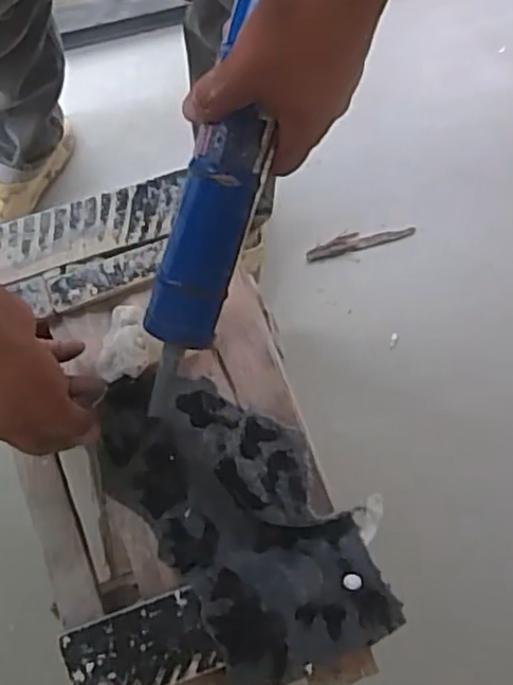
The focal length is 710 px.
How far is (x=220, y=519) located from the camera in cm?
55.6

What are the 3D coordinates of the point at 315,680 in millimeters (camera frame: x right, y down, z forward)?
(44, 253, 533)

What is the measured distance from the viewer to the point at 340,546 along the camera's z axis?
535 millimetres

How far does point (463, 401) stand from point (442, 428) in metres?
0.05

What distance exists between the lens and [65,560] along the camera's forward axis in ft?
1.82

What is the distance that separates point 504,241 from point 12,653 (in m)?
0.95

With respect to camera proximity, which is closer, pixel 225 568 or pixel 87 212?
pixel 225 568

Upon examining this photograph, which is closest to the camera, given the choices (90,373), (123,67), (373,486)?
(90,373)

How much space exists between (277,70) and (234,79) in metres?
0.02

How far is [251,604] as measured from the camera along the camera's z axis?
0.53m

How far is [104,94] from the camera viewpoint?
117.2 centimetres

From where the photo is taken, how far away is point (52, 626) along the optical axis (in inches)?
39.02

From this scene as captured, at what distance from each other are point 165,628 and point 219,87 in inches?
15.01

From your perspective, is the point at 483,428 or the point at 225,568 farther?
the point at 483,428

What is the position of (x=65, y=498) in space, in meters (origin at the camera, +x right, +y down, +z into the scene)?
(-0.156, 0.127, 0.570)

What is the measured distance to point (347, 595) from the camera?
536 millimetres

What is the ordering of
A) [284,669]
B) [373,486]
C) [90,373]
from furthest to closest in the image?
1. [373,486]
2. [90,373]
3. [284,669]

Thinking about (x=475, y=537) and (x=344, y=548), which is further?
(x=475, y=537)

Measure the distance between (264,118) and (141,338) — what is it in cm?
20.1

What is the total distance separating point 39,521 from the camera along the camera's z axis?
556 mm

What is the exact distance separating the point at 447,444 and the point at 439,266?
0.27 m

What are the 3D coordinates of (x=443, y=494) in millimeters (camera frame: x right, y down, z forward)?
(272, 223, 1058)

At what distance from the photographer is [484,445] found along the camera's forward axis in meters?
1.08
